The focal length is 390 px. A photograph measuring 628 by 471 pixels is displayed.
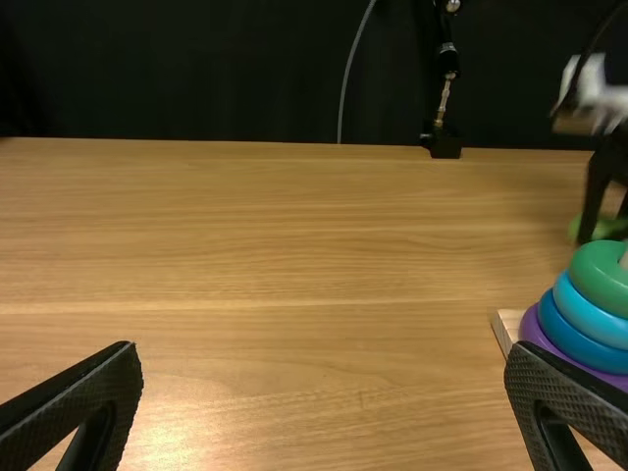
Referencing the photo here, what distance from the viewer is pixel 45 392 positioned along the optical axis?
0.209 feet

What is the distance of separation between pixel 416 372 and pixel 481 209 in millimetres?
269

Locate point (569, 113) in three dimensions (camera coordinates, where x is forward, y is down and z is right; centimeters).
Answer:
(30.9, -9.8, 20.5)

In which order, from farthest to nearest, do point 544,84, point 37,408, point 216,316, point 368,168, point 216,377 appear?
point 544,84 → point 368,168 → point 216,316 → point 216,377 → point 37,408

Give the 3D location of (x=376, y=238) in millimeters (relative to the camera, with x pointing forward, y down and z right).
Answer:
(401, 6, 61)

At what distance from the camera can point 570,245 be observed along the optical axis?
0.412 metres

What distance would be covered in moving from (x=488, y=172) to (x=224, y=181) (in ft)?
1.228

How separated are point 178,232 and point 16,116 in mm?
450

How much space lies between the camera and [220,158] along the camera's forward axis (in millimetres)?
541

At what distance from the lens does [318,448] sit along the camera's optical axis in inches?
8.68

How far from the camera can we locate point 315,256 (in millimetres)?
370

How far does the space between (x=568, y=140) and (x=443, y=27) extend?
14.62 inches

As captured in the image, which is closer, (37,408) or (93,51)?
(37,408)

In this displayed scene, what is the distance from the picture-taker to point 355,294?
33.0 cm

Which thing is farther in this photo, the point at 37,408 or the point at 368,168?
the point at 368,168

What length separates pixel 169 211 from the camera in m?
0.421

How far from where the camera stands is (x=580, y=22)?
24.96 inches

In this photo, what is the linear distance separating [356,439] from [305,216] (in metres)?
0.249

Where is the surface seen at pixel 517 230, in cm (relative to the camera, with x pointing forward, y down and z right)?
(43.1, -0.4, 22.6)

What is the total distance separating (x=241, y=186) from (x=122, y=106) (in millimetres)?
306

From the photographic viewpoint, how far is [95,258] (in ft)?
1.140

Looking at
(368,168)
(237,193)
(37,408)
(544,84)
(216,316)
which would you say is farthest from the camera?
(544,84)
